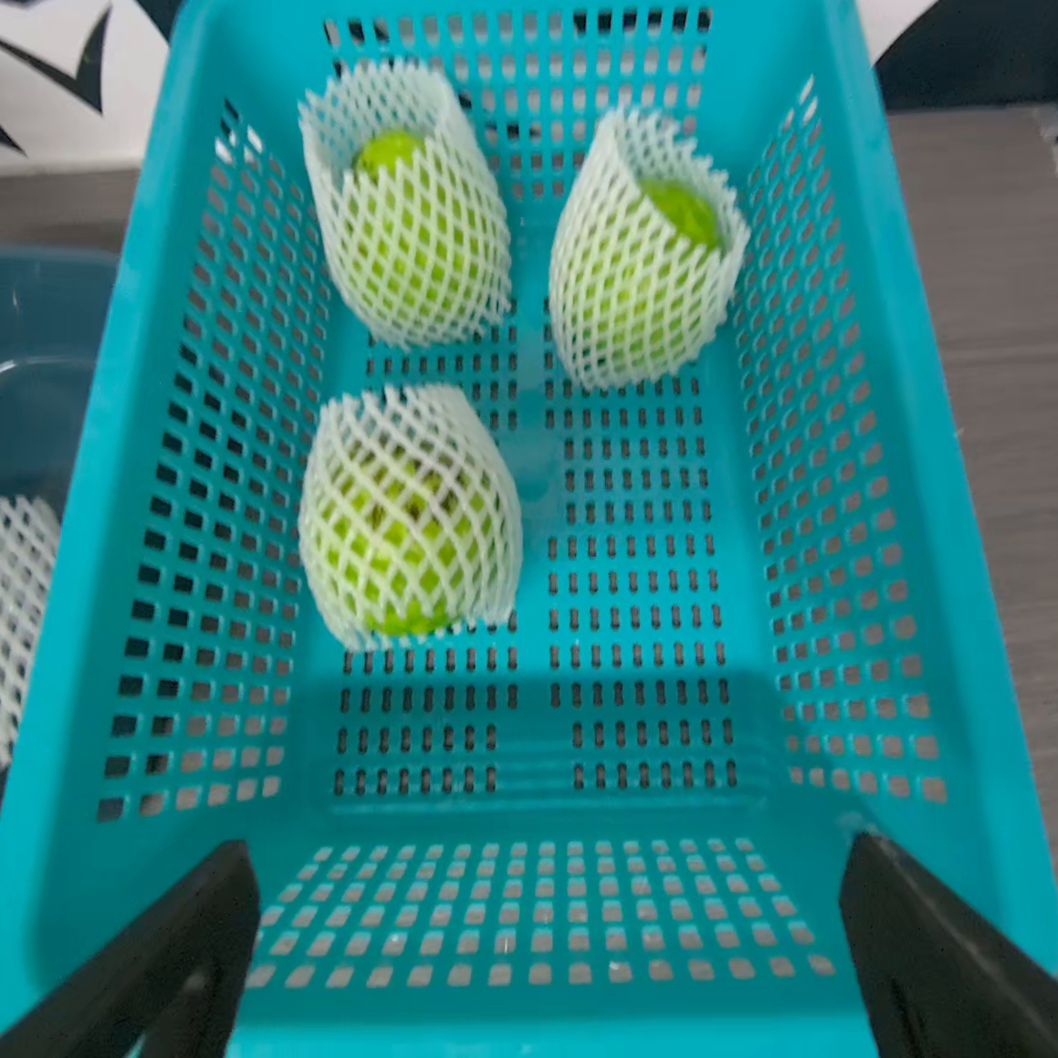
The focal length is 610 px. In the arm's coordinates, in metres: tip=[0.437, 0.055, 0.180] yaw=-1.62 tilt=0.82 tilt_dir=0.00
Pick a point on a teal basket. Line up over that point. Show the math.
Teal basket: at (551, 812)
Spot straight below the gripper: (592, 799)
Error right in the image ≈ -0.017 m
Error up in the image ≈ -0.005 m
Image right, in the arm's axes = (cos(yaw), sin(yaw)) = (cos(-1.62), sin(-1.62)) = (-0.049, -0.999)
Image up, in the arm's axes = (-sin(yaw), cos(yaw)) = (0.999, -0.049)
Move = error right × image right + error up × image up = -0.017 × (-0.049, -0.999) + (-0.005) × (0.999, -0.049) = (-0.004, 0.017) m
Target = tip + move = (0.437, 0.055) + (-0.004, 0.017) = (0.433, 0.072) m
Distance to move = √((-0.004)² + 0.017²) = 0.017 m
Lined up before moving (within 0.02 m)? 0.017 < 0.02, so yes
